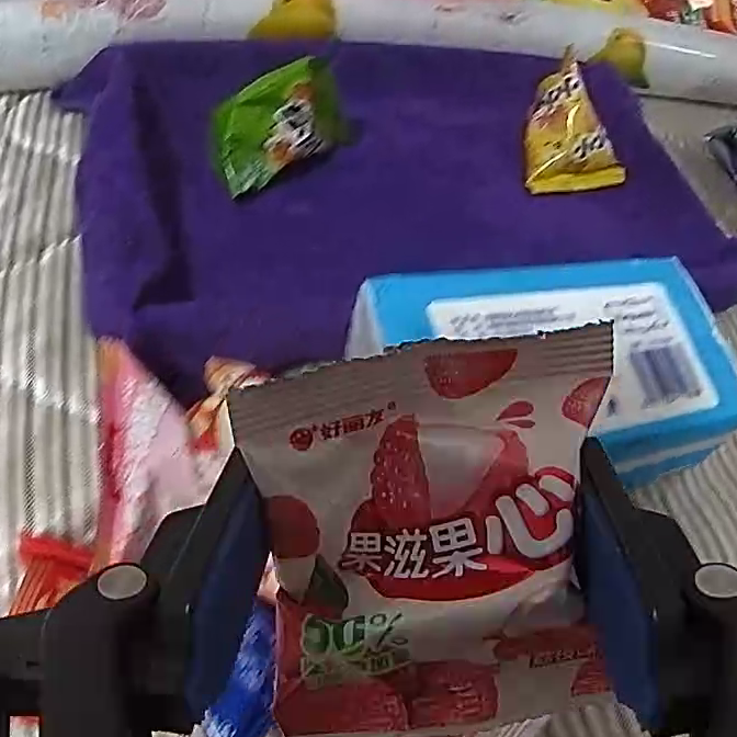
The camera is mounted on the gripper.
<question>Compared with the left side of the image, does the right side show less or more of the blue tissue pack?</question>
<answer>more</answer>
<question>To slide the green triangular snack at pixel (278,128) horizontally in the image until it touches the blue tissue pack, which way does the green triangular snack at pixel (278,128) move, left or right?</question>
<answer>right</answer>
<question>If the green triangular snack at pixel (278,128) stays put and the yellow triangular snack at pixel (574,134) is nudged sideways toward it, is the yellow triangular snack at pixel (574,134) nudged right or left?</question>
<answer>left</answer>
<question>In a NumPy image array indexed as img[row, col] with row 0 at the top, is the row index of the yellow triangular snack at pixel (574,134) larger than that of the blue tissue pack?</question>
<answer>no</answer>
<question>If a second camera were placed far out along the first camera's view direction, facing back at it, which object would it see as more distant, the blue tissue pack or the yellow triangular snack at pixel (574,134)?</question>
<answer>the blue tissue pack</answer>
